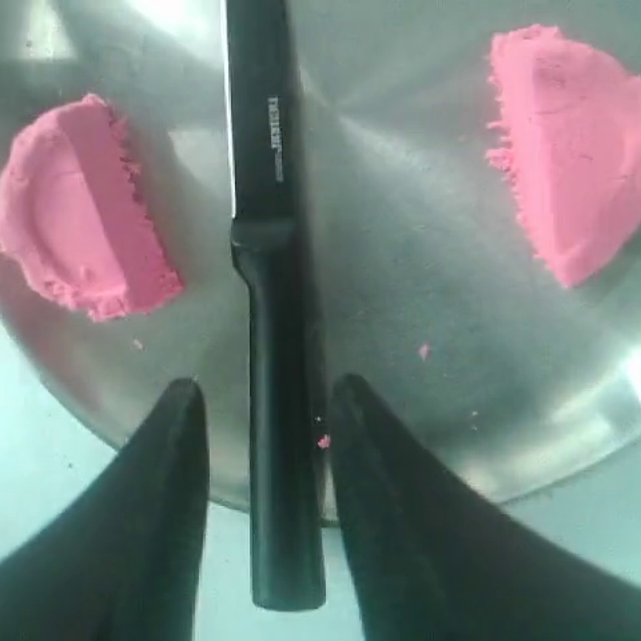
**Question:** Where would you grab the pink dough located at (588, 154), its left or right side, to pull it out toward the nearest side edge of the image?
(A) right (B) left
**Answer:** A

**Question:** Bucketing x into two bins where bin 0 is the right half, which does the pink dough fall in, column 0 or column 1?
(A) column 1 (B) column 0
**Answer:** B

